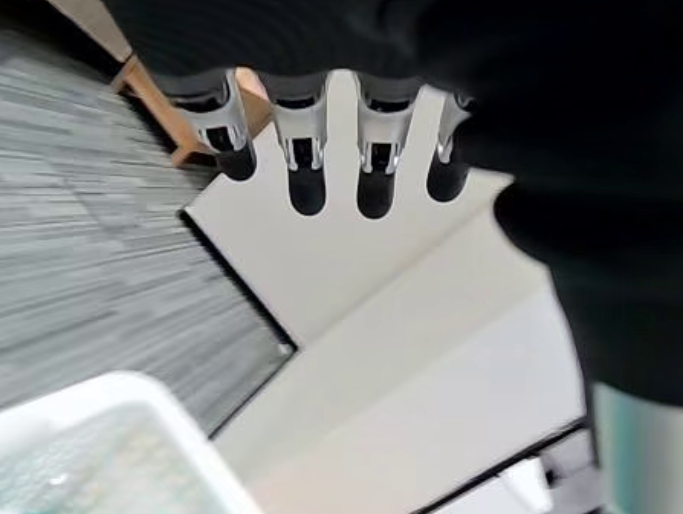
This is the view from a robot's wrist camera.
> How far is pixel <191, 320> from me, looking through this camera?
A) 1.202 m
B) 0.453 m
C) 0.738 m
A
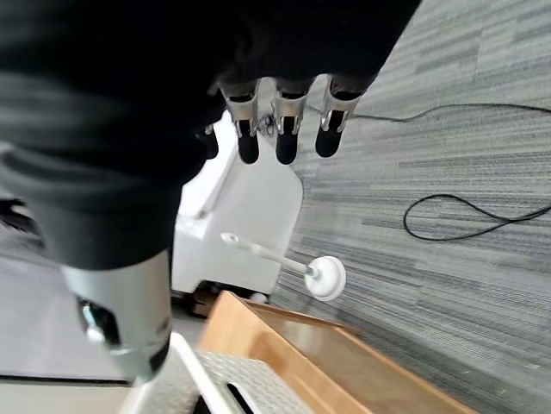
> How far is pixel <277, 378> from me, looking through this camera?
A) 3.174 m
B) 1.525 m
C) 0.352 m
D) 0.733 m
C
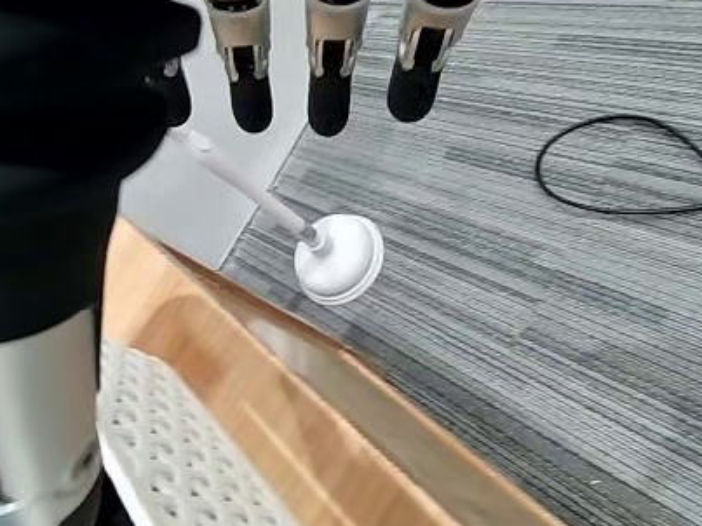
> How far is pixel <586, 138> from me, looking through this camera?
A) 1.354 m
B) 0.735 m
B
